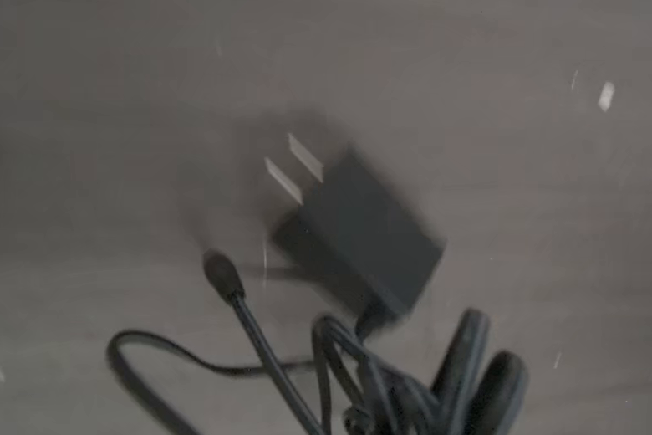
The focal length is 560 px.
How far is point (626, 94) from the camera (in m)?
0.284
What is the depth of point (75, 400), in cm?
17.0
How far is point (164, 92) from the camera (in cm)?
19.4
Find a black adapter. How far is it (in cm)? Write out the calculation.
Pixel: (354, 238)
Edge pixels: (300, 274), (389, 189)
Size in pixels = √((389 - 300)² + (274 - 189)²) = 123 px
Physical size ≈ 4.2 cm
Depth = focal length × physical size / size in pixels = 560 × 4.2 / 123 = 19.1 cm
